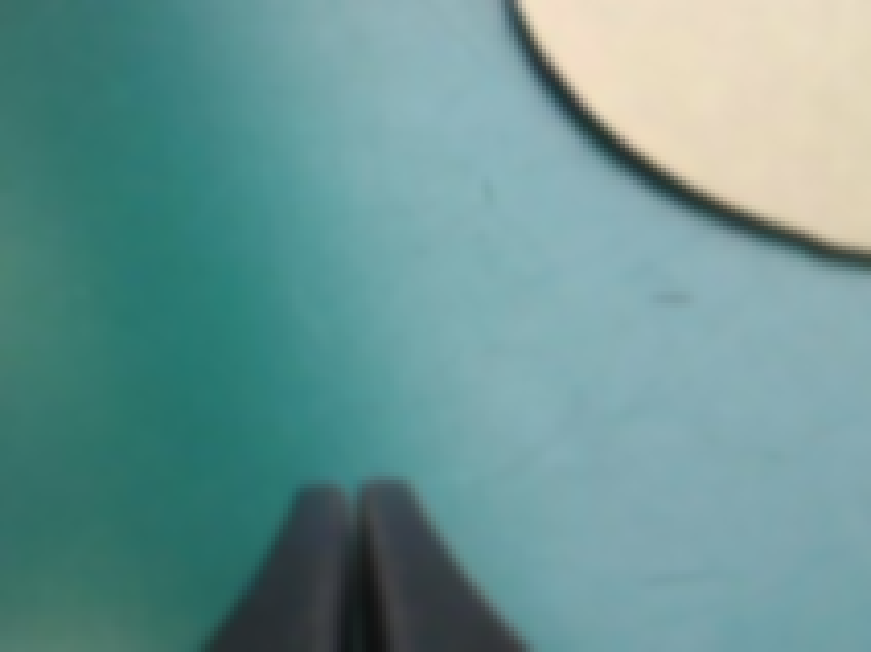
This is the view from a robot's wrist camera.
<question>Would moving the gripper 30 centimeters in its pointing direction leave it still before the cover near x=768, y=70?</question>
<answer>no</answer>
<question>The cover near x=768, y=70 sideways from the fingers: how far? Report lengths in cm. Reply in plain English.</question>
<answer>Measured sideways from the fingers, the position of the cover near x=768, y=70 is 10.9 centimeters to the right.</answer>
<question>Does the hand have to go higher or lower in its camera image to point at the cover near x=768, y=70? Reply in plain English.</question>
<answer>To aim directly at the cover near x=768, y=70, the end effector must shift, in its own camera frame, up.</answer>
